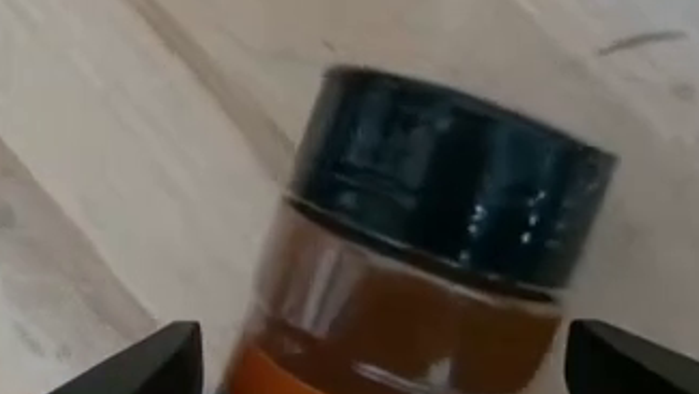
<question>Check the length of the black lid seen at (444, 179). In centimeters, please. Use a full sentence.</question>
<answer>The longest side of the black lid seen at (444, 179) is approximately 3.9 centimeters.</answer>
